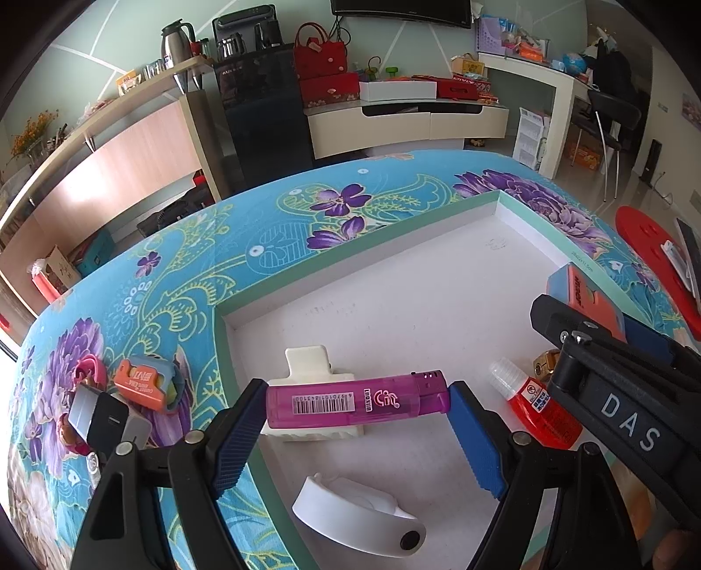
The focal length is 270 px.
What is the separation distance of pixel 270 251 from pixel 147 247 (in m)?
0.20

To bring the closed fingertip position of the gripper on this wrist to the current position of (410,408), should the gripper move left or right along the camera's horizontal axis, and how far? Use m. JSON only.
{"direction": "right", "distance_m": 0.023}

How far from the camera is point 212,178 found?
2.415 feet

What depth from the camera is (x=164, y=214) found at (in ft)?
2.51

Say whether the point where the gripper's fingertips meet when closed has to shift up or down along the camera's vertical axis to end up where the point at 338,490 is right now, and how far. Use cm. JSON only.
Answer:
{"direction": "down", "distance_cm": 6.2}

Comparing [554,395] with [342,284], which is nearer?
[554,395]

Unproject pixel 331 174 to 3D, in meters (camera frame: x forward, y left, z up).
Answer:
(0.318, 0.032, 0.176)

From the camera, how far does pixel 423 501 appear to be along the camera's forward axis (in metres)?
0.12

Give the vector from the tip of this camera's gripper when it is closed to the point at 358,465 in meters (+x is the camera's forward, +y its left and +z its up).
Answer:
(0.001, -0.002, -0.051)

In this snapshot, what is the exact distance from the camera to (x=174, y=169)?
956 mm

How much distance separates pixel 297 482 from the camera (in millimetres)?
127

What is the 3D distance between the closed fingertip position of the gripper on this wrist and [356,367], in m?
0.04

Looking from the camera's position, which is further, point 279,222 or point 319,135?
point 319,135

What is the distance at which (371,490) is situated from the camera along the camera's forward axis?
0.391ft

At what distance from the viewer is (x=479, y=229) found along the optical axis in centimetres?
23.9

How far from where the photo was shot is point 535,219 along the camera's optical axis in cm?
21.0

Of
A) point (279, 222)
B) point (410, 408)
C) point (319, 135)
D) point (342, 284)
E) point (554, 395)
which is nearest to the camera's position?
point (554, 395)

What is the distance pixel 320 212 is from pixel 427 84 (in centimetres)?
136.9

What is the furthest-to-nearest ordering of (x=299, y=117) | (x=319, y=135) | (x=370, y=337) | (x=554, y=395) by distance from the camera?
1. (x=319, y=135)
2. (x=299, y=117)
3. (x=370, y=337)
4. (x=554, y=395)

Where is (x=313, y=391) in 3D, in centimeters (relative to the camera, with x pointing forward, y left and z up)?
(10.8, 1.8, -3.4)

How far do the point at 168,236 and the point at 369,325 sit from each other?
29.1 cm

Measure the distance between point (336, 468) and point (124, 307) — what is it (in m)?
0.28

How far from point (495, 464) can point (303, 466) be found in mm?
110

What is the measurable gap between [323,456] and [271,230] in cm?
21.8

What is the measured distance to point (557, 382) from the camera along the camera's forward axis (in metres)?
0.06

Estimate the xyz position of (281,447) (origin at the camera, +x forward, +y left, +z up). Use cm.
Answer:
(14.0, 4.4, -8.1)

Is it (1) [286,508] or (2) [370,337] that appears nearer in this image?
(1) [286,508]
